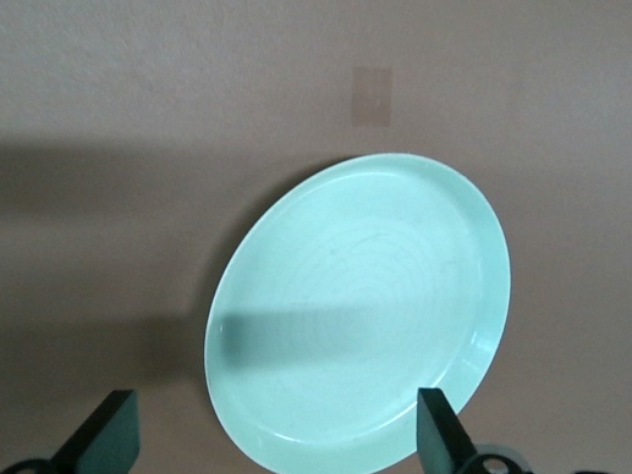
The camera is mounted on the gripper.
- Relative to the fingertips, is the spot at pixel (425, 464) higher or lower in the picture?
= lower
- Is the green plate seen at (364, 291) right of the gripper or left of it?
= right
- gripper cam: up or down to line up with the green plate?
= up
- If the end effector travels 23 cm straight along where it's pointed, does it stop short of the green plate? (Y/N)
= N
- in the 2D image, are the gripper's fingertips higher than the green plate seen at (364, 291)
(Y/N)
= N
